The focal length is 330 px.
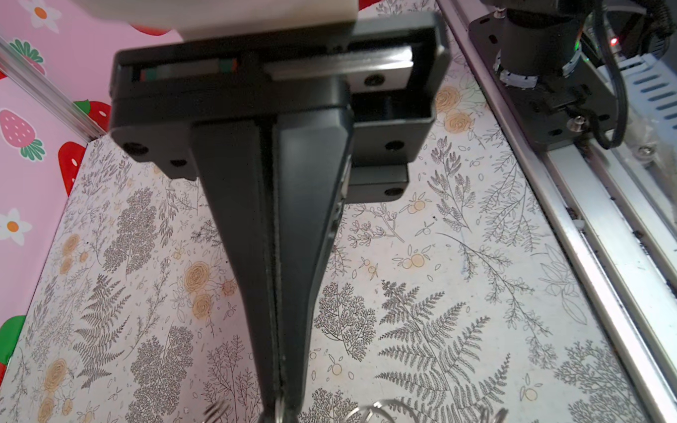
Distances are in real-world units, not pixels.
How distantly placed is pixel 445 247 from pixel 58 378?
1.651 ft

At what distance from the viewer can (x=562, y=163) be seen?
1.138 feet

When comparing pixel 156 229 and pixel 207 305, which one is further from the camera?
pixel 156 229

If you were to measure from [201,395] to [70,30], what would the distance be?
25.45 inches

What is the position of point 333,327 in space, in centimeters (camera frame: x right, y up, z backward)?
(-0.7, -10.6, -32.0)

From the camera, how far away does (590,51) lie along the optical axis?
1.280 feet

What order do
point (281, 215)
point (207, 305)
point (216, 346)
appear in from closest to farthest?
point (281, 215) < point (216, 346) < point (207, 305)

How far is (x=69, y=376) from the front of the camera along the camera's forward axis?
0.37 metres

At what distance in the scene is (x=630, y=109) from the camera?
35.2 centimetres

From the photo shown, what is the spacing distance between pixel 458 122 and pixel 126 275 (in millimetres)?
468

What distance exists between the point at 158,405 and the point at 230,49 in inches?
14.55

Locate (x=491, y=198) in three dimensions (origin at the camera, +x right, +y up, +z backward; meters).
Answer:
(0.140, 0.010, -0.348)

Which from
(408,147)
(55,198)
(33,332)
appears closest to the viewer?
(408,147)

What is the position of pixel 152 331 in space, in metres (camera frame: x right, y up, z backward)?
(-0.231, -0.140, -0.372)

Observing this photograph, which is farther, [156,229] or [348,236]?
[156,229]

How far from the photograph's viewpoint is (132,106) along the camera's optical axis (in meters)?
0.09

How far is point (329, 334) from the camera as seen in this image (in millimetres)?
317

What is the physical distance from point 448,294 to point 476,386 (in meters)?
0.07

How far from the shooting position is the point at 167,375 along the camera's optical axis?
33.8 cm

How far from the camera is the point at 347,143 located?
9.1 cm

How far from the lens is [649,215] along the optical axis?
306 mm

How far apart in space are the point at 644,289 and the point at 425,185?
0.18 m
